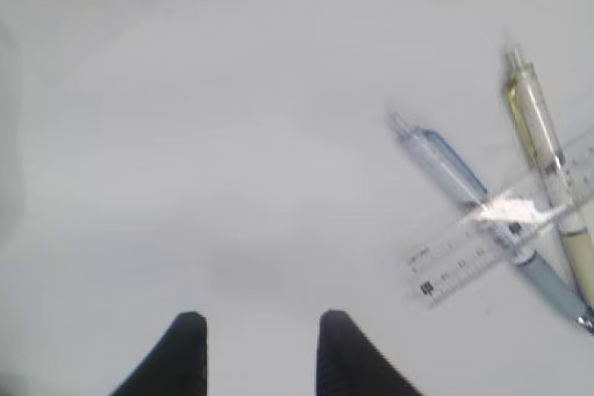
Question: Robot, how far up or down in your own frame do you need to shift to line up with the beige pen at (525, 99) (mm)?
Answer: 21 up

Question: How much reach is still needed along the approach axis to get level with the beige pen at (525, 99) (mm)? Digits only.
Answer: 169

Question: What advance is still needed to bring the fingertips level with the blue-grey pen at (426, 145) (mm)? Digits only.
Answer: 159

